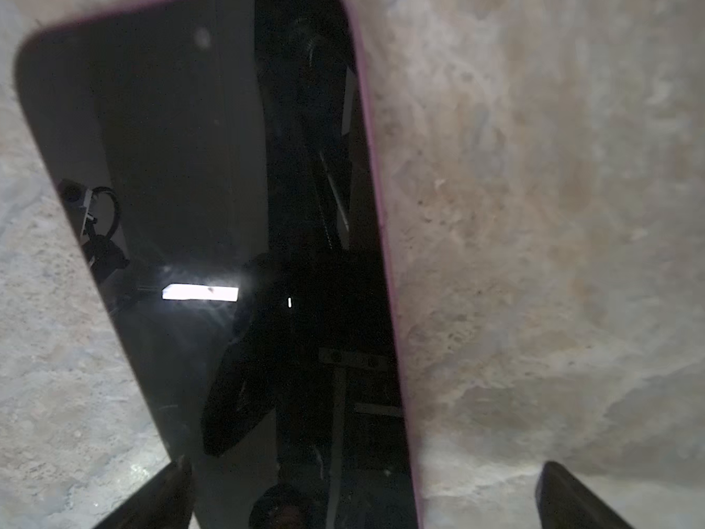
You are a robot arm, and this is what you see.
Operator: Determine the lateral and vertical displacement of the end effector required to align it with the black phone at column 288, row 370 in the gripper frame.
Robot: 1.7 cm left, then 2.5 cm up.
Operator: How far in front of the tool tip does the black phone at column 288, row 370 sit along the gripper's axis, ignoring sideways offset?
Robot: 1.3 cm.
